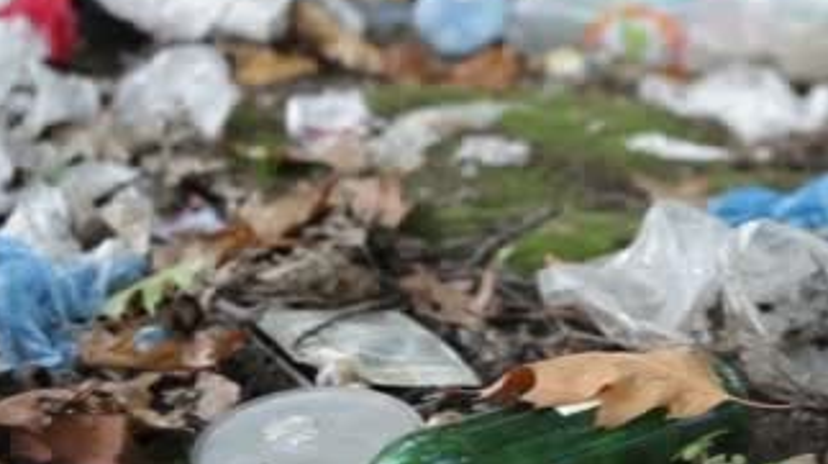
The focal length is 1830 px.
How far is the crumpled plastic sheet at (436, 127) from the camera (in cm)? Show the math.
Endpoints: (381, 167), (496, 101)
True size ≈ 23.1 cm
Size in pixels = √((496 − 381)² + (167 − 101)²) = 133 px
Depth = focal length × true size ÷ size in pixels = 1830 × 23.1 ÷ 133 = 317.8 cm
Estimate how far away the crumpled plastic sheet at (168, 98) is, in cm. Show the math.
Endpoints: (113, 92), (240, 92)
True size ≈ 21.8 cm
Size in pixels = 240 − 113 = 127 px
Depth = focal length × true size ÷ size in pixels = 1830 × 21.8 ÷ 127 = 314.1 cm
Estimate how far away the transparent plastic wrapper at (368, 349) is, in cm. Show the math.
Endpoints: (256, 323), (479, 383)
True size ≈ 29.7 cm
Size in pixels = √((479 − 256)² + (383 − 323)²) = 231 px
Depth = focal length × true size ÷ size in pixels = 1830 × 29.7 ÷ 231 = 235.3 cm
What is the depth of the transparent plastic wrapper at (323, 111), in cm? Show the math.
Endpoints: (283, 120), (370, 108)
True size ≈ 15.2 cm
Size in pixels = √((370 − 283)² + (120 − 108)²) = 88 px
Depth = focal length × true size ÷ size in pixels = 1830 × 15.2 ÷ 88 = 316.1 cm
